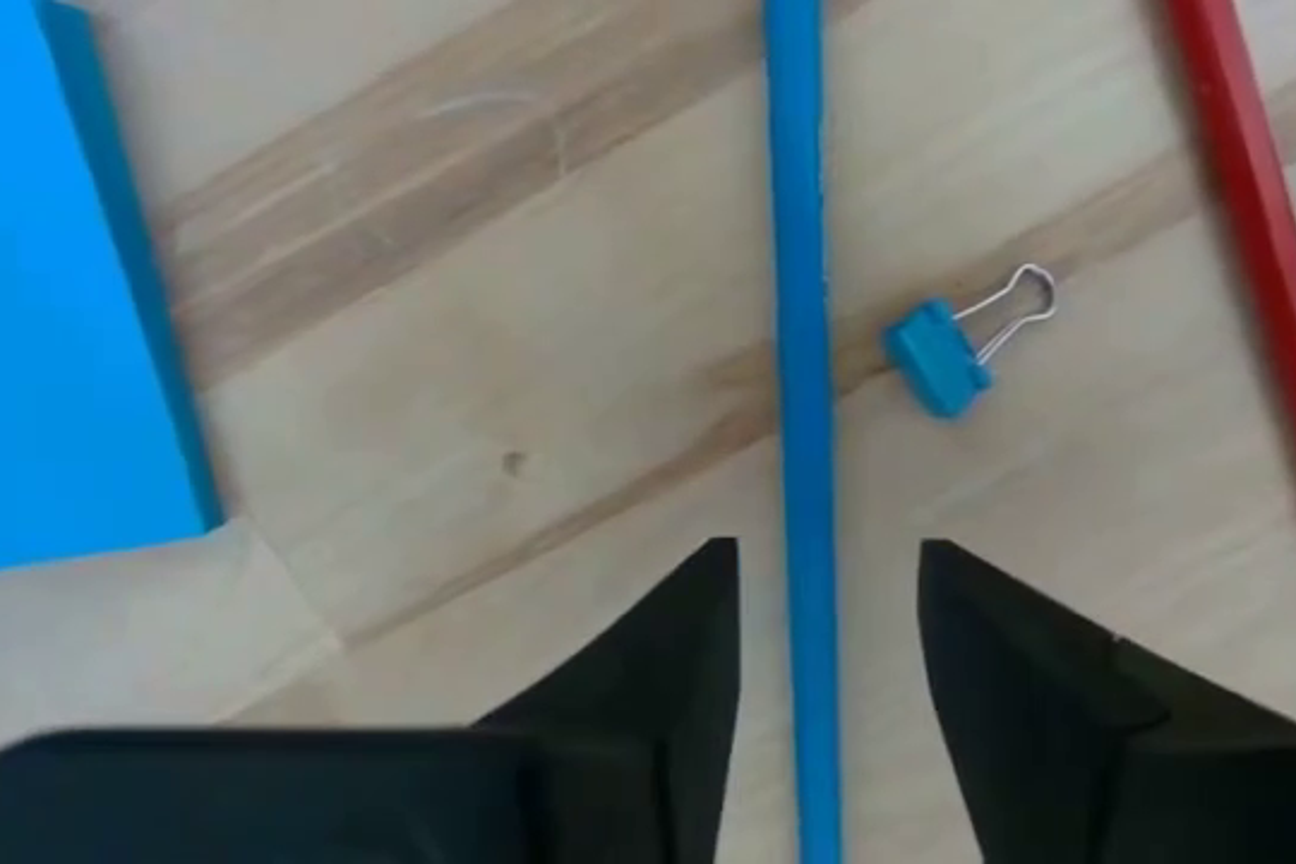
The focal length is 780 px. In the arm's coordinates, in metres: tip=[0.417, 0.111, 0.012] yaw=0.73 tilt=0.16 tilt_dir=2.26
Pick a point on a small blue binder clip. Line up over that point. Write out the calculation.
Small blue binder clip: at (951, 351)
Going straight down, the gripper lands at: (820, 545)
Gap right in the picture ≈ 0.017 m
Gap up in the picture ≈ 0.030 m
Picture right, in the arm's axes = (cos(yaw), sin(yaw)) = (cos(0.73), sin(0.73)) = (0.745, 0.667)
Picture up, in the arm's axes = (-sin(yaw), cos(yaw)) = (-0.667, 0.745)
Move = gap right × picture right + gap up × picture up = 0.017 × (0.745, 0.667) + 0.030 × (-0.667, 0.745) = (-0.007, 0.034) m
New position = tip + move = (0.417, 0.111) + (-0.007, 0.034) = (0.410, 0.145) m
Distance to move = √((-0.007)² + 0.034²) = 0.035 m
Lined up already (within 0.02 m)? 0.035 ≥ 0.02, so no
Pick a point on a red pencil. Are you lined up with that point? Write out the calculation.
Red pencil: at (1275, 315)
Going straight down, the gripper lands at: (820, 545)
Gap right in the picture ≈ 0.065 m
Gap up in the picture ≈ 0.035 m
Picture right, in the arm's axes = (cos(yaw), sin(yaw)) = (cos(0.73), sin(0.73)) = (0.745, 0.667)
Picture up, in the arm's axes = (-sin(yaw), cos(yaw)) = (-0.667, 0.745)
Move = gap right × picture right + gap up × picture up = 0.065 × (0.745, 0.667) + 0.035 × (-0.667, 0.745) = (0.025, 0.069) m
New position = tip + move = (0.417, 0.111) + (0.025, 0.069) = (0.442, 0.180) m
Distance to move = √(0.025² + 0.069²) = 0.073 m
Lined up (within 0.02 m)? 0.073 ≥ 0.02, so no
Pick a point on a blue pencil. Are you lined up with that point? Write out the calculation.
Blue pencil: at (800, 361)
Going straight down, the gripper lands at: (820, 545)
Gap right in the picture ≈ -0.004 m
Gap up in the picture ≈ 0.029 m
Picture right, in the arm's axes = (cos(yaw), sin(yaw)) = (cos(0.73), sin(0.73)) = (0.745, 0.667)
Picture up, in the arm's axes = (-sin(yaw), cos(yaw)) = (-0.667, 0.745)
Move = gap right × picture right + gap up × picture up = -0.004 × (0.745, 0.667) + 0.029 × (-0.667, 0.745) = (-0.022, 0.019) m
New position = tip + move = (0.417, 0.111) + (-0.022, 0.019) = (0.395, 0.130) m
Distance to move = √((-0.022)² + 0.019²) = 0.029 m
Lined up (within 0.02 m)? 0.029 ≥ 0.02, so no
